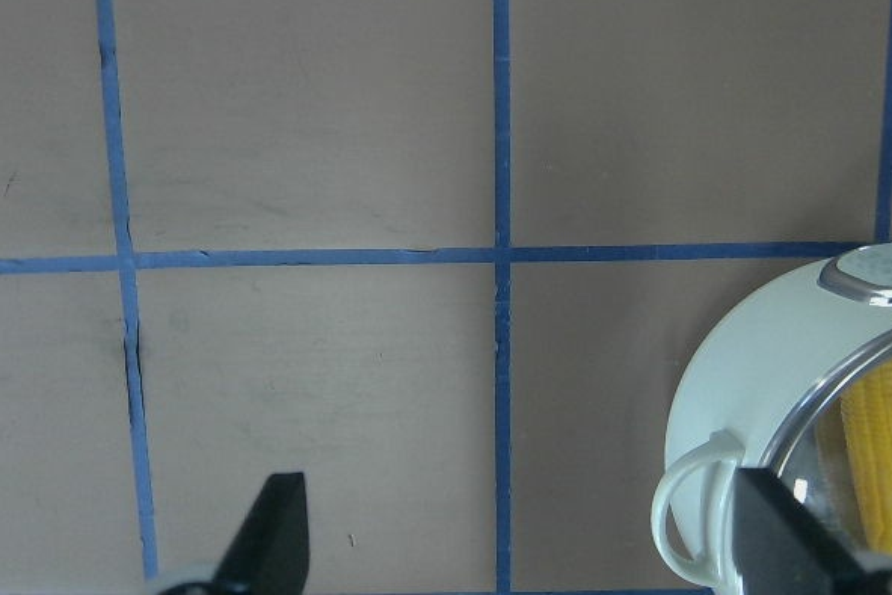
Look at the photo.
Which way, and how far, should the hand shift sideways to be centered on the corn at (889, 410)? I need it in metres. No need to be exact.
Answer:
Right 0.21 meters
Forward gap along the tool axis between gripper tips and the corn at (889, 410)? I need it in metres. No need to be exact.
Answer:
0.19 meters
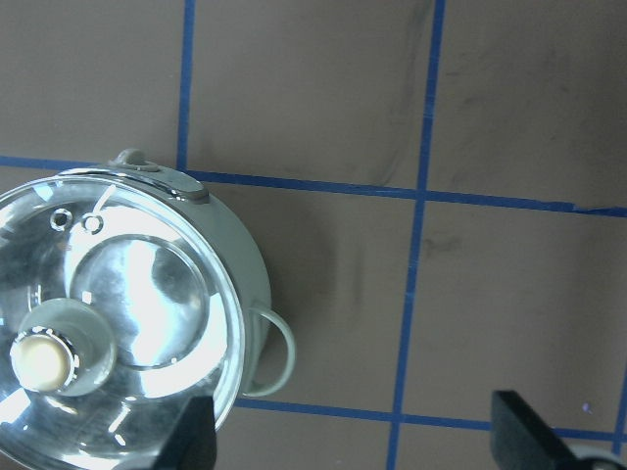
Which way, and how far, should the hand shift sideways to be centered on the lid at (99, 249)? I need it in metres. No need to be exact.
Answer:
Left 0.20 meters
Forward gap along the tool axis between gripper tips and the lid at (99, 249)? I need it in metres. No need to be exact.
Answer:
0.23 meters
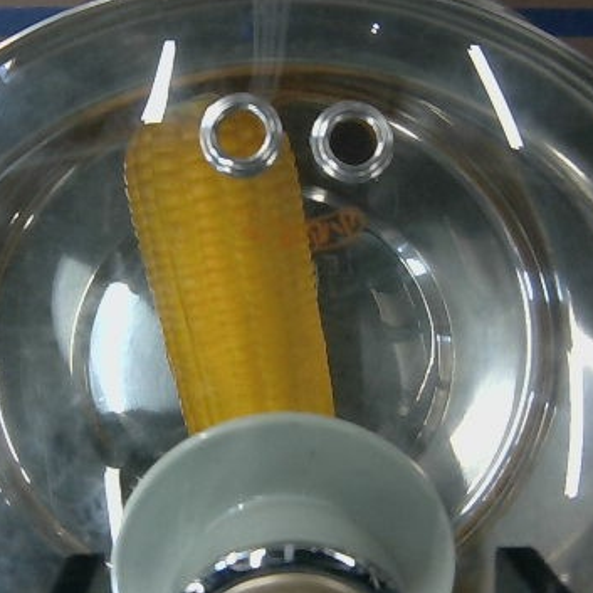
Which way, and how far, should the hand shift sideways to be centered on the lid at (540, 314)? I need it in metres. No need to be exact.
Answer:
Right 0.08 meters
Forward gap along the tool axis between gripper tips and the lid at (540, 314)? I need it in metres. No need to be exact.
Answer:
0.09 meters
